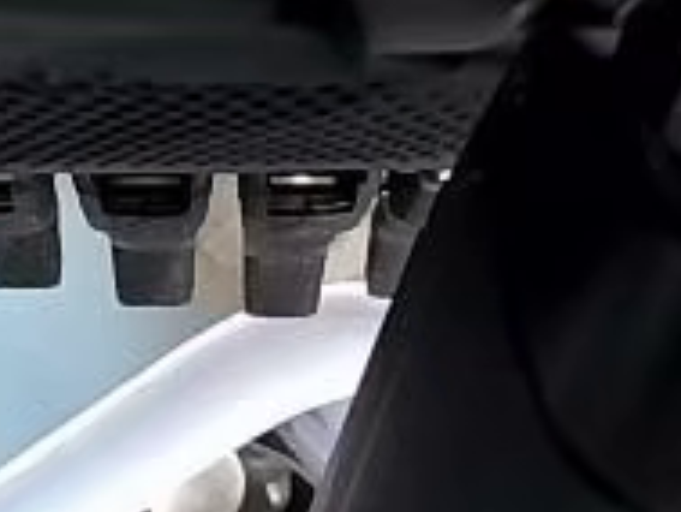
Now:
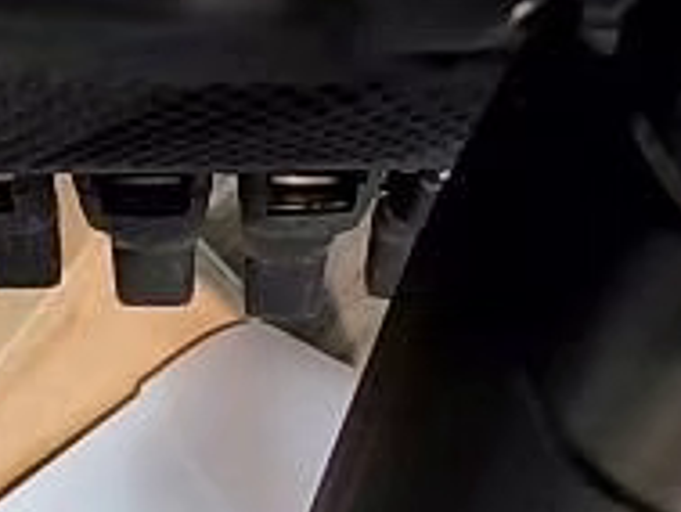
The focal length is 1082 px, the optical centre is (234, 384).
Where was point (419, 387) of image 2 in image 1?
on the gripper
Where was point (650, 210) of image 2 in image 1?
on the gripper
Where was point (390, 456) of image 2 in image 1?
on the gripper
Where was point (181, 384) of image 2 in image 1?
out of view
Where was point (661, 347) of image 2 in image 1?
on the gripper
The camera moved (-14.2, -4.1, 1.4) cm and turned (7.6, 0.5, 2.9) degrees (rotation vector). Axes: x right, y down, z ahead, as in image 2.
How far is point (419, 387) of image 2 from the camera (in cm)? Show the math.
Same point in image 1: it moves with the camera, so can't triangulate
Depth ≈ 6.1 cm
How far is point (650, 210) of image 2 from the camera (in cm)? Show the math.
Same point in image 1: it moves with the camera, so can't triangulate
Depth ≈ 4.9 cm
